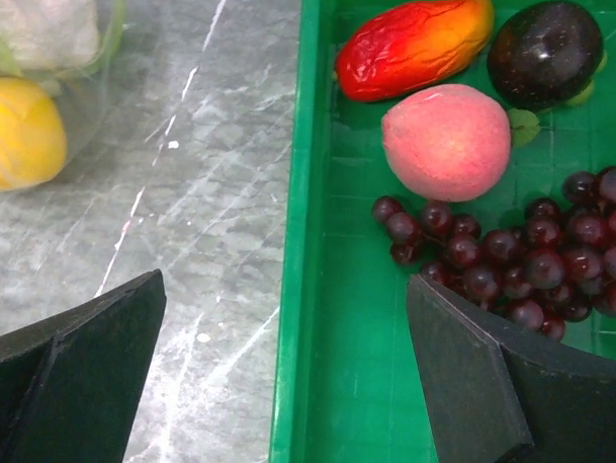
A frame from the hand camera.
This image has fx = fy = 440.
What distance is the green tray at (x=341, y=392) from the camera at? 29.3cm
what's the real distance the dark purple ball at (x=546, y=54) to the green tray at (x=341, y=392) 24.3cm
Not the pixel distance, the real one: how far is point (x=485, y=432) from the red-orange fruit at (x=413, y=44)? 24.1cm
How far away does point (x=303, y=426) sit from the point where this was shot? 28.2cm
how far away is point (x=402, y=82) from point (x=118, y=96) 21.2cm
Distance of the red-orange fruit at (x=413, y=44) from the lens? 27.0cm
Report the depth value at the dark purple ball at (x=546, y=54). 25.4cm
